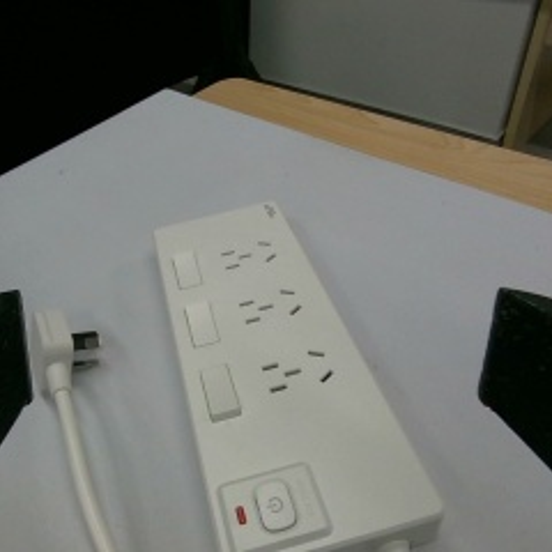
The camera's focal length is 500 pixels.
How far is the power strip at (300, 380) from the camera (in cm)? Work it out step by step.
True size ≈ 8.4 cm
Edges: (190, 405), (367, 366)
Apparent size = √((367 − 190)² + (405 − 366)²) = 181 px
Depth = focal length × true size ÷ apparent size = 500 × 8.4 ÷ 181 = 23.2 cm
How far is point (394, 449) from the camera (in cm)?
20.1
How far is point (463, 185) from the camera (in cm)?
35.7
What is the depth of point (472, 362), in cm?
25.3
